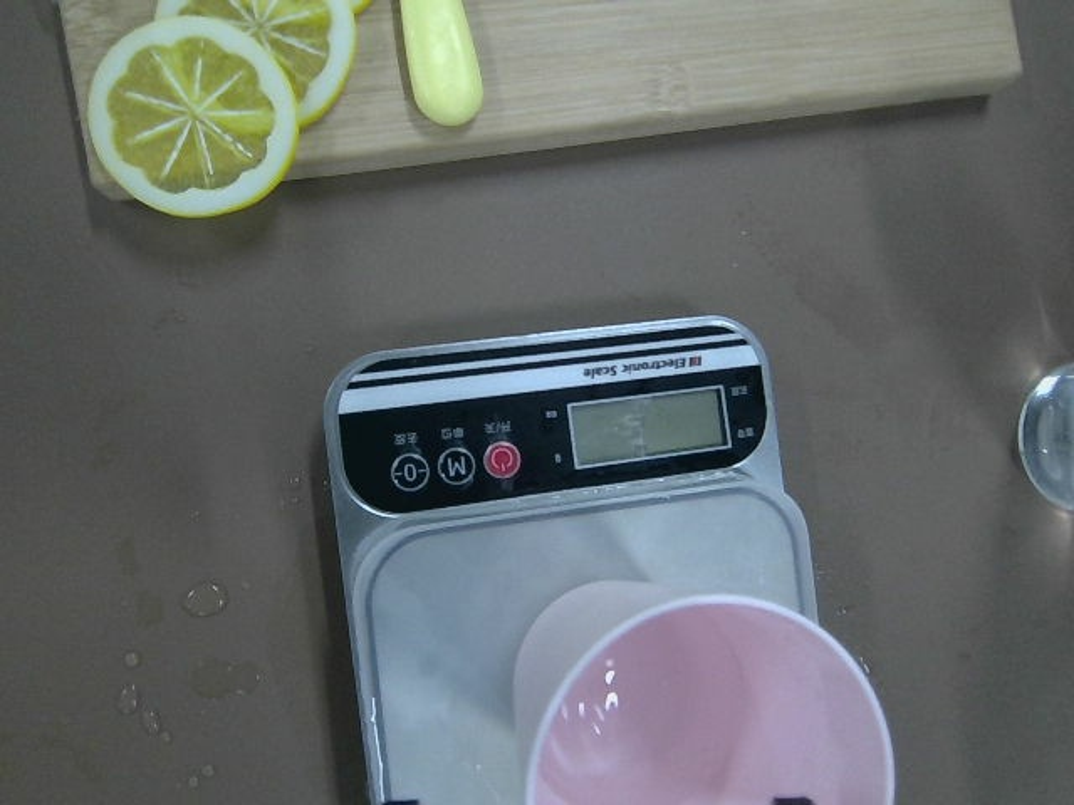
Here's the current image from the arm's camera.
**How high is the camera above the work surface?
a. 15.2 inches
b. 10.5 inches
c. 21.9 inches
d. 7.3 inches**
b

